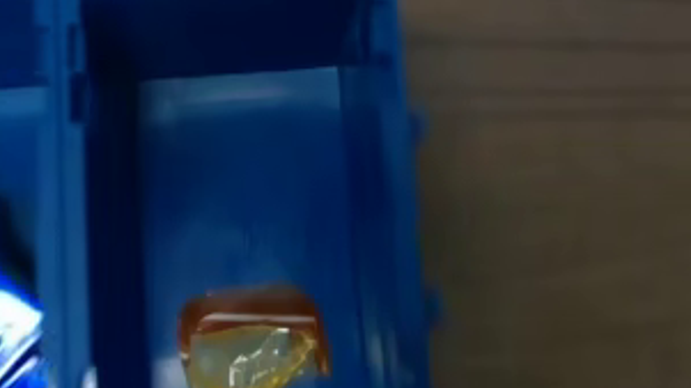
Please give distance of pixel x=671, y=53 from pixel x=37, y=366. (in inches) 10.6 in
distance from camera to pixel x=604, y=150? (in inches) 12.3 in
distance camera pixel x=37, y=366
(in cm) 23.0 cm
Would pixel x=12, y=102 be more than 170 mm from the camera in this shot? yes
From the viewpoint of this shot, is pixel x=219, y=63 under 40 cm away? yes
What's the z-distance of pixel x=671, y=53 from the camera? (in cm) 32.2 cm
